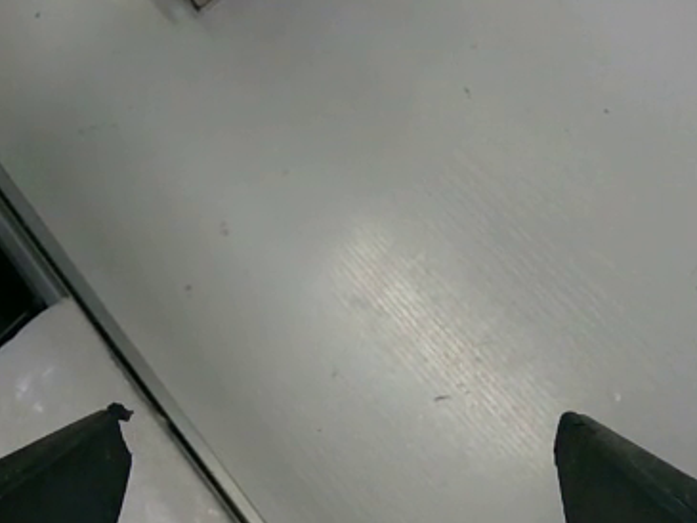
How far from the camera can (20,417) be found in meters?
0.425

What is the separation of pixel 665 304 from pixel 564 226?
0.065m

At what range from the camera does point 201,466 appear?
39.3 centimetres

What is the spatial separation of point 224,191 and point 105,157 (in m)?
0.091

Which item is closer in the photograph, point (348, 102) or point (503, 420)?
point (503, 420)

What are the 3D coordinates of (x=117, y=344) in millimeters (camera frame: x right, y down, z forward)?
(-133, 48, 433)

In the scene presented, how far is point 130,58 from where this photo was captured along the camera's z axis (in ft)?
1.687

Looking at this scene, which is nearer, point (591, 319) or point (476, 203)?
point (591, 319)

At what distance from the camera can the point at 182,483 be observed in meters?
0.384

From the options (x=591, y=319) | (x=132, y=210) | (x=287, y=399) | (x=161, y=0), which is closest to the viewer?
(x=591, y=319)

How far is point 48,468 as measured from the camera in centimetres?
11.3

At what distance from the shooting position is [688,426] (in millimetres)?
336

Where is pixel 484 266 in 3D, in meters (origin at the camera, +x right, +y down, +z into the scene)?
(0.071, 0.003, 0.392)

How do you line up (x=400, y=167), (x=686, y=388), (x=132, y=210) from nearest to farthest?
1. (x=686, y=388)
2. (x=400, y=167)
3. (x=132, y=210)

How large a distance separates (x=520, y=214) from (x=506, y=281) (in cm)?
3.8

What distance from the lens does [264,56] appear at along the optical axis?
485 mm

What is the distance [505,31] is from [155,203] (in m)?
0.230

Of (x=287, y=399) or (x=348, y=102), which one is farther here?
(x=348, y=102)

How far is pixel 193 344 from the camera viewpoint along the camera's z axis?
419mm

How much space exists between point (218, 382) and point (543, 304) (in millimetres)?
177

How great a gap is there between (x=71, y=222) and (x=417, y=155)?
219 mm

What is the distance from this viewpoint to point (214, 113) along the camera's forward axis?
0.477 m

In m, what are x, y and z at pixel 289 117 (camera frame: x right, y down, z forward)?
(-0.035, -0.086, 0.461)
